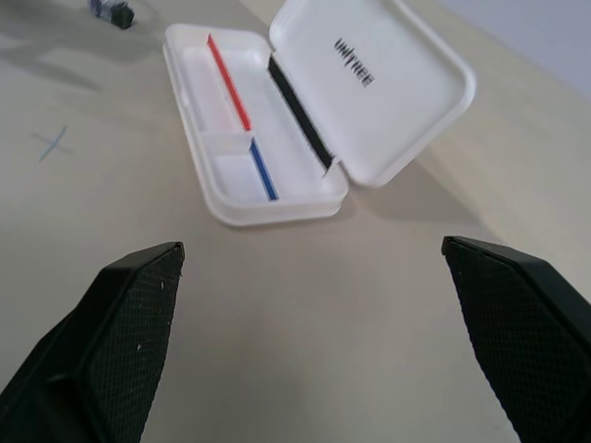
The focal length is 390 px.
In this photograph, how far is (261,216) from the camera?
0.728 feet

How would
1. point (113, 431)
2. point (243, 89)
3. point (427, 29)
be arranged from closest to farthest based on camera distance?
point (113, 431)
point (427, 29)
point (243, 89)

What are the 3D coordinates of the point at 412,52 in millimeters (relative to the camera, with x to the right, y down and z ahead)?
(67, -97, 222)

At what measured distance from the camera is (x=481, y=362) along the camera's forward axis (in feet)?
0.279

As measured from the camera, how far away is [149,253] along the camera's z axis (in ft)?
0.305

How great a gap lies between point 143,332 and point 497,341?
0.229ft

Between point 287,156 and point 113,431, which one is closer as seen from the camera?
point 113,431

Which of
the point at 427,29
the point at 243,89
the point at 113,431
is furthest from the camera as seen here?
the point at 243,89

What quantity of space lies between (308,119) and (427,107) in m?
0.091

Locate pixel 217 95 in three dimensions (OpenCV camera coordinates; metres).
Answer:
(-0.058, -0.095, 0.287)

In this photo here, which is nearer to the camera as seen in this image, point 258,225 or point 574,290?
point 574,290

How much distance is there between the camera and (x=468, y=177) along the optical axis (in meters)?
0.338

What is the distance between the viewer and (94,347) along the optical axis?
5.7cm

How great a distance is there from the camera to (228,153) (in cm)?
25.3

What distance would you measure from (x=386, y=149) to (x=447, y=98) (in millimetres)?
45

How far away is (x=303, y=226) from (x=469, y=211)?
0.147 m

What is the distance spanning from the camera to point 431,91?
212 mm

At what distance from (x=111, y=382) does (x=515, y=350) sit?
0.234 feet

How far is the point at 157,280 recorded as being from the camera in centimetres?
8.2

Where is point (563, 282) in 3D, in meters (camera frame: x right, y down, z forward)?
(0.049, 0.011, 0.071)

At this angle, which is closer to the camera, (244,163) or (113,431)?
(113,431)

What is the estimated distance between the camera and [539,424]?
0.066 m

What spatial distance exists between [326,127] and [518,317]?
21.9 centimetres
